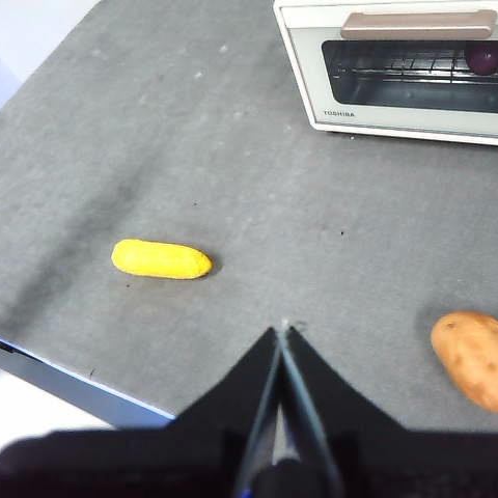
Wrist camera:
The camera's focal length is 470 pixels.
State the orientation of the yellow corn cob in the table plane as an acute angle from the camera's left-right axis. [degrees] 18
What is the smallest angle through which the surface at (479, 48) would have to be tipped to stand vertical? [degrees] 0
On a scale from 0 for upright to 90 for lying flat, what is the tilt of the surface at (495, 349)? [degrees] 79
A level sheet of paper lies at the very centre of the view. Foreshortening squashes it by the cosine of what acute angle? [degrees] 38
